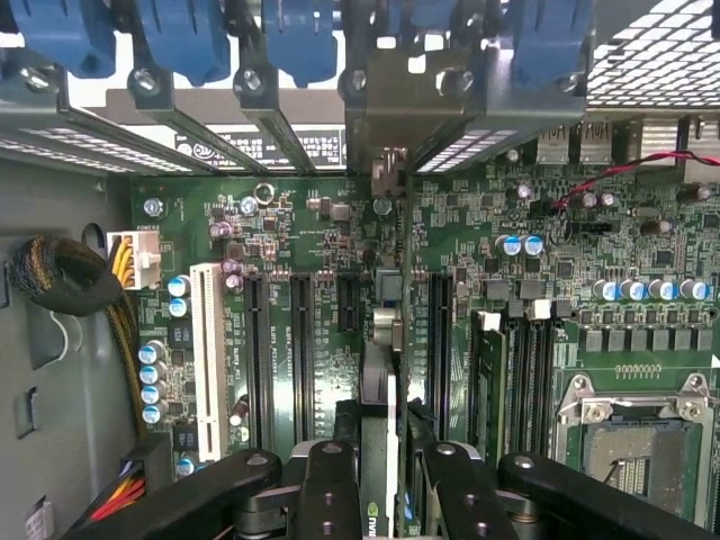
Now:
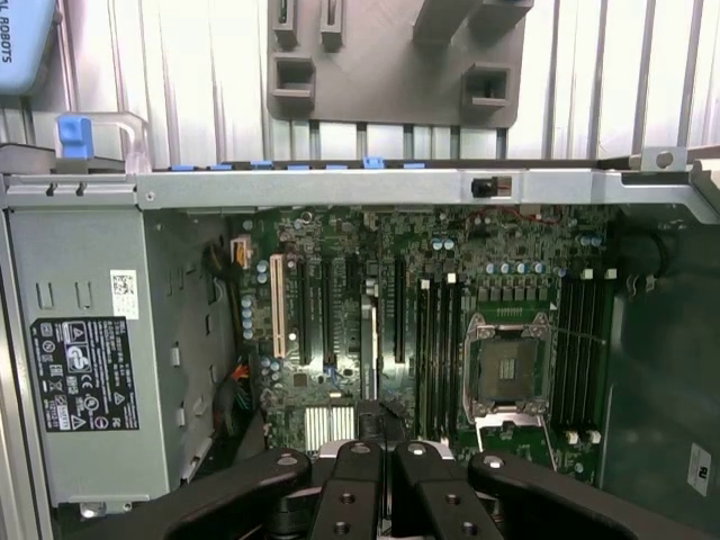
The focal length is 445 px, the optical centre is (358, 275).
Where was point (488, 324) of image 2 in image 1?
[601, 395]
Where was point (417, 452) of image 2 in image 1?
on the gripper
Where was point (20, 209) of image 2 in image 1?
out of view
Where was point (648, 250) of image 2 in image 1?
out of view
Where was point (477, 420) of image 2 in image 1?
out of view
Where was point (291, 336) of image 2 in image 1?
[234, 420]
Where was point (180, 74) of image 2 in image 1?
out of view
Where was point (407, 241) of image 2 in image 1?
[453, 240]
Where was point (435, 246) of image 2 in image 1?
[508, 250]
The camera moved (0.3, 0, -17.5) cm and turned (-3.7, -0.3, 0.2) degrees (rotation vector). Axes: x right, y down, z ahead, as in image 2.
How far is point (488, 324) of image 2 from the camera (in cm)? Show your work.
Match in image 1: (601, 395)
Lens distortion: small
Without the rotation = (601, 395) rotated by (3.7, 0.3, -0.2) degrees = (601, 364)
Shift in x = 601 - 488 = 113 px
Pixels from centre = 601 - 358 = 243 px
Depth = (focal length * move right - pixels from centre * move ahead) / shift = (445 * 0.3 - 243 * (-17.5)) / 113 = (133.5 - (-4252.5)) / 113 = 4386 / 113 = 38.8 cm
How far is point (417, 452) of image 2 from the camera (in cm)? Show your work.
Match in image 1: it moves with the camera, so can't triangulate
Depth ≈ 10.9 cm
